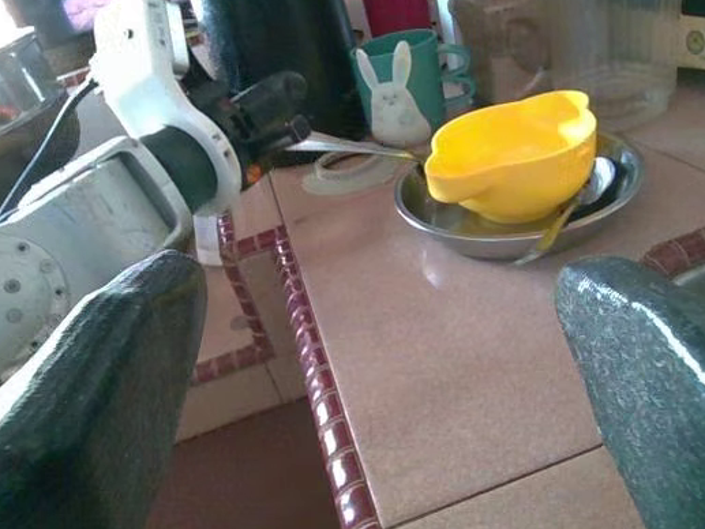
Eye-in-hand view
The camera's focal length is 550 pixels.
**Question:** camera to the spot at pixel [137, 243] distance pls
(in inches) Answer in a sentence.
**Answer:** Its depth is about 9.8 in.

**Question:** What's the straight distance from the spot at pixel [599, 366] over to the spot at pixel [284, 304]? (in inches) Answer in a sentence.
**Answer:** I'd say 16.4 in.

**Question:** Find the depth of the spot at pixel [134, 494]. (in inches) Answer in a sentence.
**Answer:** The depth is 2.7 in.

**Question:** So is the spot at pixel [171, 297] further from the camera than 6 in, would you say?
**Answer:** No

